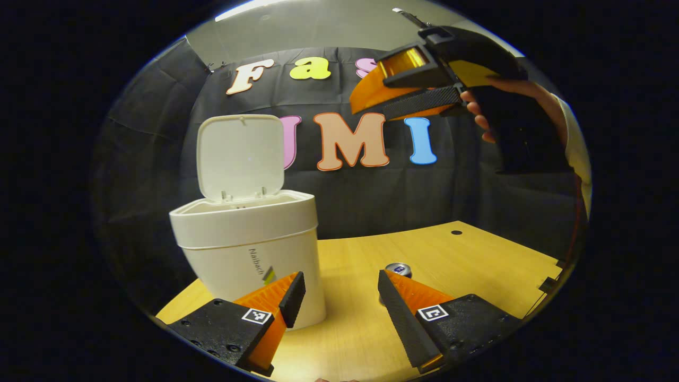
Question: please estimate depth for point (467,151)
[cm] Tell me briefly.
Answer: The camera sees point (467,151) at a depth of 70.4 centimetres.

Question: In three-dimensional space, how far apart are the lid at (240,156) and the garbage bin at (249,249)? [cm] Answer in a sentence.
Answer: Measured point to point, the lid at (240,156) and the garbage bin at (249,249) are 22.2 centimetres apart.

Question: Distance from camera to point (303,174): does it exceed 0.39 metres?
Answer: yep

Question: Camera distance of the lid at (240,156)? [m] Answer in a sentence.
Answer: Seen from the camera, the lid at (240,156) lies at a depth of 0.280 metres.

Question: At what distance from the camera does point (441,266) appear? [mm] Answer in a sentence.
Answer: In this image, the depth of point (441,266) is roughly 384 millimetres.

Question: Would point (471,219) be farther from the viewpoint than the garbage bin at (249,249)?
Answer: yep

